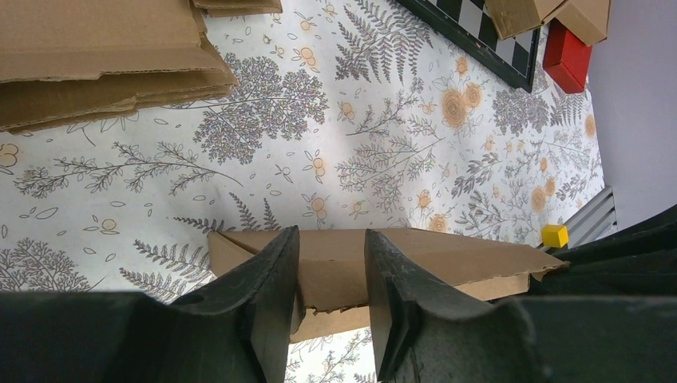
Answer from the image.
Operator: A hand reaching in from which edge of the photo is less likely to knock the chessboard at (x=457, y=17), left or right? Answer in JSON.
Robot: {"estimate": "left"}
Operator: Is the paper box at (x=102, y=59)'s pixel x-coordinate less than half the image width? Answer in JSON.
Robot: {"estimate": "yes"}
Operator: Which way should the chessboard at (x=457, y=17) be pushed to move it toward the middle of the photo, right or left? Answer in JSON.
Robot: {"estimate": "left"}
